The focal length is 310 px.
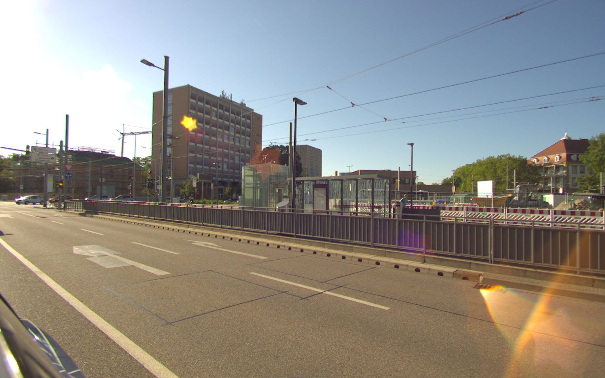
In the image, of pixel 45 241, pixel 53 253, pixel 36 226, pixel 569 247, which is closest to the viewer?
pixel 569 247

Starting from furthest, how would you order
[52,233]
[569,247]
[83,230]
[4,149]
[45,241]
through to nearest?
[4,149], [83,230], [52,233], [45,241], [569,247]

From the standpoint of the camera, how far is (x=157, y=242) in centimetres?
1127

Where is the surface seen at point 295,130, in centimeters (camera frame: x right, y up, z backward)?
(-8, 191, -1085)

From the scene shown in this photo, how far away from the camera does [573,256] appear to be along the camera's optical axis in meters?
5.85

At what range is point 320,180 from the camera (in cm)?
2101

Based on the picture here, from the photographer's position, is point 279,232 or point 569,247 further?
point 279,232

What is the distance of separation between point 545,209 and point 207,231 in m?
20.8

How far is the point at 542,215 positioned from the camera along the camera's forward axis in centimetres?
1746

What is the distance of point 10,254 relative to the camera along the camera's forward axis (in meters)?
8.03

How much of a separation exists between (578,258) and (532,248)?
2.28ft

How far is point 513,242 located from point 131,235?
44.3 ft

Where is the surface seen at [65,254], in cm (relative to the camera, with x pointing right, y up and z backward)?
(-615, -170, -833)

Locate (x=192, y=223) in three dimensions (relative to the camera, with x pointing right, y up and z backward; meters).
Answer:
(-4.95, -1.63, -14.76)

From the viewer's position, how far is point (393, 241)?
819 cm

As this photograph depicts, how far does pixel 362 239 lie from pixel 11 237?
12493 mm

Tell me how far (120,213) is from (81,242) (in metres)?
10.9

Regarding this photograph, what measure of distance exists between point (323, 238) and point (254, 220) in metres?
3.25

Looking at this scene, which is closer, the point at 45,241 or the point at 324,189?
the point at 45,241

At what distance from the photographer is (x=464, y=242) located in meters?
7.06

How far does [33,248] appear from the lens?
9.12 meters

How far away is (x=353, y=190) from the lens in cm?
2150

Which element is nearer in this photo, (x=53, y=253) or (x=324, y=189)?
(x=53, y=253)
